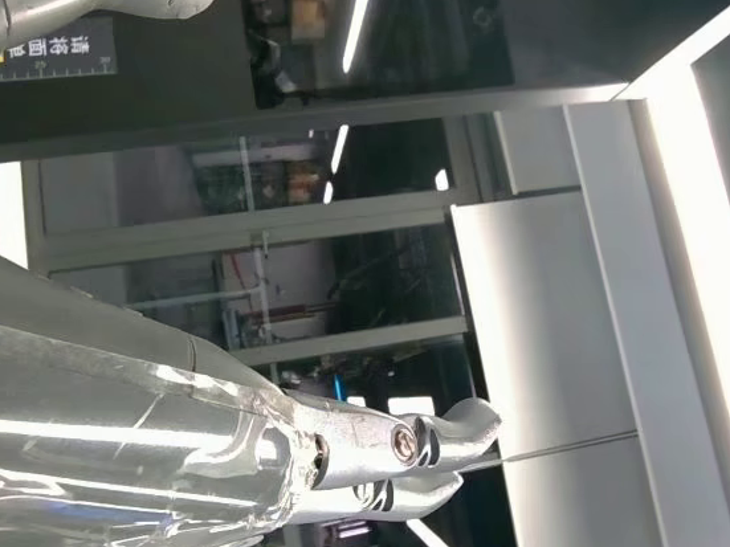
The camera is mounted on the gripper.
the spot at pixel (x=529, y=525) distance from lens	9.1 feet.
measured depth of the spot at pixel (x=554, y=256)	10.1 feet.
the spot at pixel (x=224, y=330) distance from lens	9.8 feet.
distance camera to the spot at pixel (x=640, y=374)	9.5 feet.
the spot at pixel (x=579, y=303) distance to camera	10.0 feet.
